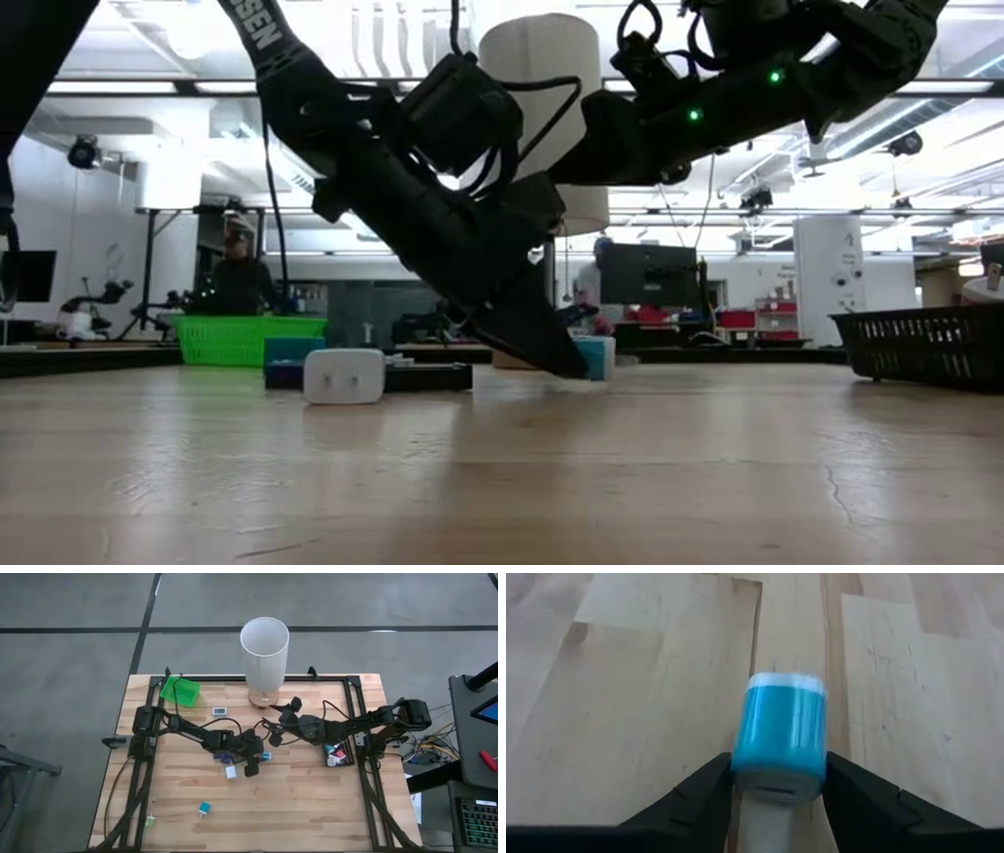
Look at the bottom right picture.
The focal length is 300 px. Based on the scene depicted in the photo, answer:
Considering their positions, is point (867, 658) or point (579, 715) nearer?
point (579, 715)

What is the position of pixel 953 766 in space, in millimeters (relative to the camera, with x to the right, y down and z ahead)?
(84, 23, 127)

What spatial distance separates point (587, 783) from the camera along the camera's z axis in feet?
0.354

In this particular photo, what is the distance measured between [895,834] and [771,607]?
12.6 cm

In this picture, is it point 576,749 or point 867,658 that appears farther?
point 867,658

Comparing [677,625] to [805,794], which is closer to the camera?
[805,794]

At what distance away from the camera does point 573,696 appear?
0.401 feet

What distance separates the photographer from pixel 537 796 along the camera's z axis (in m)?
0.104

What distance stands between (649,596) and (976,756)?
170 millimetres

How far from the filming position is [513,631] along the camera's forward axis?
0.132 m

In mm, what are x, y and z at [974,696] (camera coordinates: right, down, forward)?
(106, -8, 145)

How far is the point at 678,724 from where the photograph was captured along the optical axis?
122mm

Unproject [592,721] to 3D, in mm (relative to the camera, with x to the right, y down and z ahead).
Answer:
(-65, 3, 118)

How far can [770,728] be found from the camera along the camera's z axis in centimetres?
9.0

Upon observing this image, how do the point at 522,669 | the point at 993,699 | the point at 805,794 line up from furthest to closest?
the point at 993,699
the point at 522,669
the point at 805,794

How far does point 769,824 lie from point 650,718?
0.205 ft

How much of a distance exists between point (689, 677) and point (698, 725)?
0.024 metres

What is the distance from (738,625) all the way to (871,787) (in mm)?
102

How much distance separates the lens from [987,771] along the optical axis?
128 mm

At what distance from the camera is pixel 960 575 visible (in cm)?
18.6

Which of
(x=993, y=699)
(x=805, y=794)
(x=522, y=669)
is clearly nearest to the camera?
(x=805, y=794)

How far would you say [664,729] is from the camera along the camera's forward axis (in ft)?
0.395

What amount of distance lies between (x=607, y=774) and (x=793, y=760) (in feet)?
0.230
